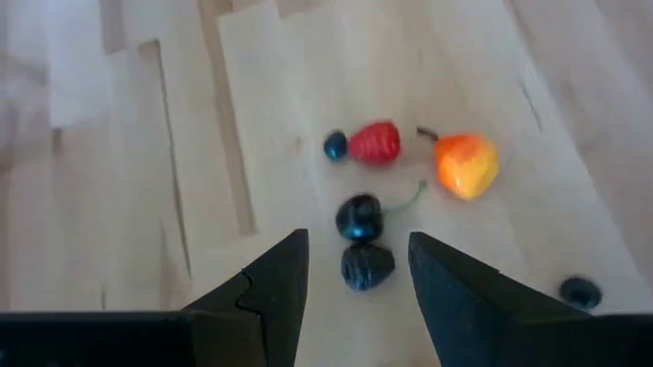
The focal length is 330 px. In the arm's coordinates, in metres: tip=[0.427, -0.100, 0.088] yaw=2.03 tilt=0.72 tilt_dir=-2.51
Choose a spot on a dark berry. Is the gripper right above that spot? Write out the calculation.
Dark berry: at (364, 266)
Going straight down, the gripper lands at: (367, 264)
Offset right in the picture ≈ 0.000 m
Offset up in the picture ≈ -0.001 m
Picture right, in the arm's axes = (cos(yaw), sin(yaw)) = (cos(2.03), sin(2.03)) = (-0.443, 0.896)
Picture up, in the arm's axes = (-sin(yaw), cos(yaw)) = (-0.896, -0.443)
Move = offset right × picture right + offset up × picture up = 0.000 × (-0.443, 0.896) + (-0.001) × (-0.896, -0.443) = (0.001, 0.000) m
Goal = tip + move = (0.427, -0.100) + (0.001, 0.000) = (0.428, -0.100) m
Length of the move = √(0.001² + 0.000²) = 0.001 m
Lined up (within 0.02 m)? 0.001 < 0.02, so yes
